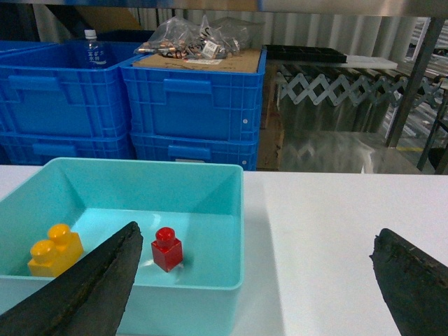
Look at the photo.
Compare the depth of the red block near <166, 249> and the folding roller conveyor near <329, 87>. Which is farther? The folding roller conveyor.
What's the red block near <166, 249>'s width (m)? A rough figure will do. Approx. 0.04 m.
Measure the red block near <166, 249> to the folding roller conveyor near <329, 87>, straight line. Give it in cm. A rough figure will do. Approx. 138 cm.
